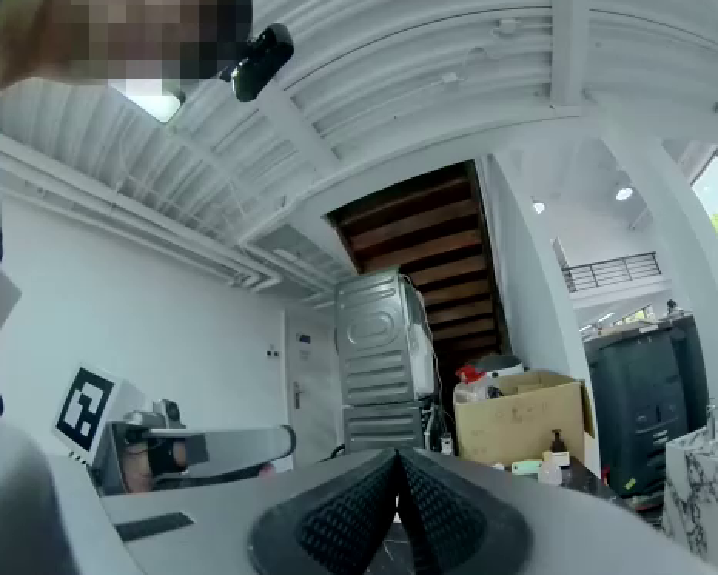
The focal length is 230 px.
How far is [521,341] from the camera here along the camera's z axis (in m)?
1.790

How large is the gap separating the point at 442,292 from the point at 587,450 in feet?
6.366

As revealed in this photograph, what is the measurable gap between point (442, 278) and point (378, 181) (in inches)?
43.27

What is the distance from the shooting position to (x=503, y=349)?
8.031ft

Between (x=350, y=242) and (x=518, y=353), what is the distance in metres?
2.104

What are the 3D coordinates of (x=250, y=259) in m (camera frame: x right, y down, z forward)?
(-1.100, -0.297, 2.340)

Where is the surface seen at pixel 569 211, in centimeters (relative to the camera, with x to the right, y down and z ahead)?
(233.1, -98.1, 200.0)

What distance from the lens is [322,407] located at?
9.659 feet

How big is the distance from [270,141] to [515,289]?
2251 millimetres

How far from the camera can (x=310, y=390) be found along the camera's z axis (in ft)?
9.498

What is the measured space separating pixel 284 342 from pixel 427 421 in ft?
7.238

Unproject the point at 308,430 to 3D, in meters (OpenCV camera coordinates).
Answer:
(-0.694, 1.777, 2.612)

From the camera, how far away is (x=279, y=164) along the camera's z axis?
1752 millimetres

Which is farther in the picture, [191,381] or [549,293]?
[191,381]

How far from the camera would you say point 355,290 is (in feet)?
5.112

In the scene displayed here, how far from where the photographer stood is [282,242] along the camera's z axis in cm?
236.4

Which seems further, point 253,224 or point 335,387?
point 335,387

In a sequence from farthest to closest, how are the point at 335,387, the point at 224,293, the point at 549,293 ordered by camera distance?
the point at 335,387
the point at 224,293
the point at 549,293

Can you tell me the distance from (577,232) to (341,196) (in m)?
2.883

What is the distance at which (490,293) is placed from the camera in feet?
7.155

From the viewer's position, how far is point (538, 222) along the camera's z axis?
1.091m

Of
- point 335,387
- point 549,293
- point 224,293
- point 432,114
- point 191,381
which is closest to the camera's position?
point 549,293

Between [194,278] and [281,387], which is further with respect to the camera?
[281,387]
